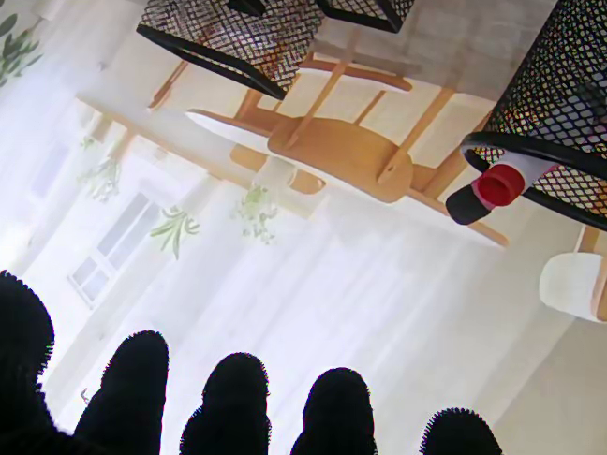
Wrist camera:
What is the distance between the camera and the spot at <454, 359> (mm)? roughly 410 mm
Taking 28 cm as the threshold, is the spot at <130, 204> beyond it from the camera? yes
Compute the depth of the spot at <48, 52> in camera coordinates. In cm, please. roughly 84.5 cm
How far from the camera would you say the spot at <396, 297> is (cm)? roughly 44.5 cm
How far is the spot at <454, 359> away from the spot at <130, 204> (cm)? roughly 43.9 cm
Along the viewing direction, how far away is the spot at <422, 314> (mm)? roughly 433 mm
